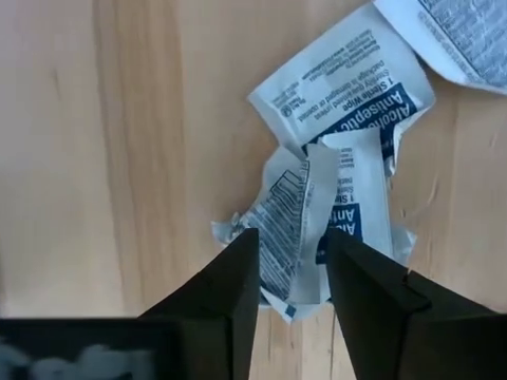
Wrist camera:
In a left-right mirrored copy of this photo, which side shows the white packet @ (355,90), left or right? left
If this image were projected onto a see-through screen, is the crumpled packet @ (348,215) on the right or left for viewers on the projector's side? right
